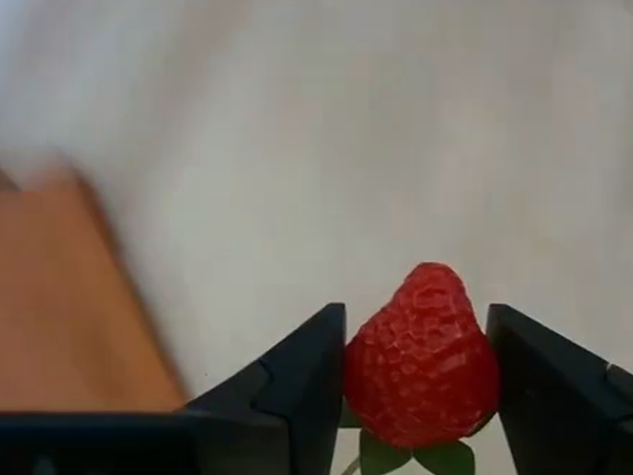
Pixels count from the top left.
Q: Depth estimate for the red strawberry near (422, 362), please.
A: 87 millimeters.
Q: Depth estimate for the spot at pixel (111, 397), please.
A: 240 millimeters.
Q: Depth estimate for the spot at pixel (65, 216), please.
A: 261 millimeters.
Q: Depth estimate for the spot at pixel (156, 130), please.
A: 292 millimeters.
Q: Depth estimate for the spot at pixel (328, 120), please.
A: 285 millimeters.
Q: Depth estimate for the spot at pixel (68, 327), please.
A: 250 millimeters.
